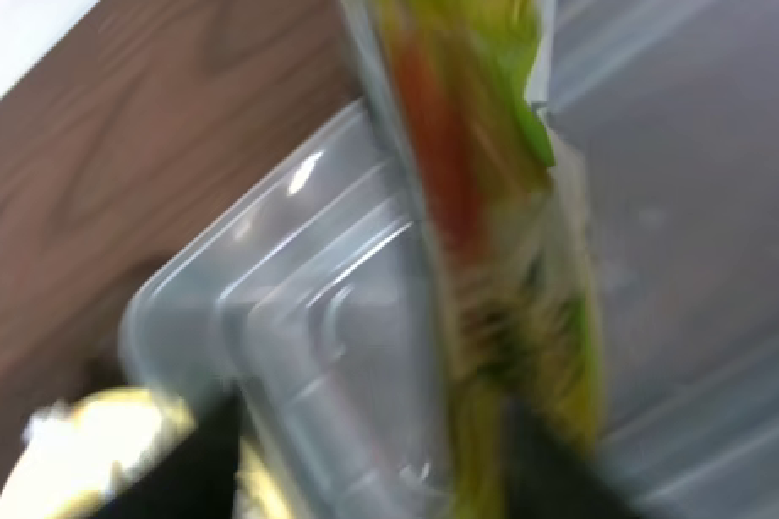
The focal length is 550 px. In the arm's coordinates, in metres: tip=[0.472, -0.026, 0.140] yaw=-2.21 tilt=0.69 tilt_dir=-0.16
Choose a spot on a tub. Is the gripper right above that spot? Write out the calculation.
Tub: pixel (742, 176)
Spot straight below the gripper: (486, 364)
Error right in the image ≈ 0.096 m
Error up in the image ≈ 0.072 m
Image right, in the arm's axes = (cos(yaw), sin(yaw)) = (cos(-2.21), sin(-2.21)) = (-0.597, -0.803)
Image up, in the arm's axes = (-sin(yaw), cos(yaw)) = (0.803, -0.597)
Move = error right · image right + error up · image up = 0.096 · (-0.597, -0.803) + 0.072 · (0.803, -0.597) = (0.001, -0.120) m
Target = tip + move = (0.472, -0.026) + (0.001, -0.120) = (0.473, -0.146) m
Distance to move = √(0.001² + (-0.120)²) = 0.120 m
Lined up (within 0.02 m)? 0.120 ≥ 0.02, so no
